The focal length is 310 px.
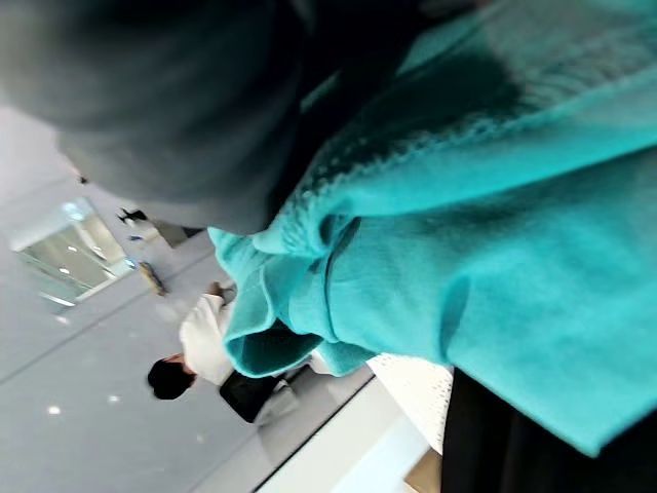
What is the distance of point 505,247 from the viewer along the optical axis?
0.064 metres

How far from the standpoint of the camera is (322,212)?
0.077 meters

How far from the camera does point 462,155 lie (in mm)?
63

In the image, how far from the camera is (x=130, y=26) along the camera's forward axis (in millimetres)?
49

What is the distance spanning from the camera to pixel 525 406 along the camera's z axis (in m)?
0.069

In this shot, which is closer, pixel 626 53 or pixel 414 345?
pixel 626 53

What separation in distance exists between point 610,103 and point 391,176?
3.9cm

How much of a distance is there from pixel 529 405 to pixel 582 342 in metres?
0.018

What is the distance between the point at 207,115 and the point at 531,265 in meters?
0.074

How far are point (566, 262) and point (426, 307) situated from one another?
0.029m

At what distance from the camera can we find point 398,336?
7.9cm

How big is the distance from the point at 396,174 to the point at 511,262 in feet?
0.100

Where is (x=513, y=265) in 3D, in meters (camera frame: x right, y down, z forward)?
(0.041, 0.001, 0.065)

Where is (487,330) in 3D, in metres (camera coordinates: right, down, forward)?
(0.037, 0.016, 0.069)

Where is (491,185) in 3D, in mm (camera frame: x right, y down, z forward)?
(35, -15, 64)

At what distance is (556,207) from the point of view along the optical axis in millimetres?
61

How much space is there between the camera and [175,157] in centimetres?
7.1

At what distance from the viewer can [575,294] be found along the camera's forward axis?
61mm
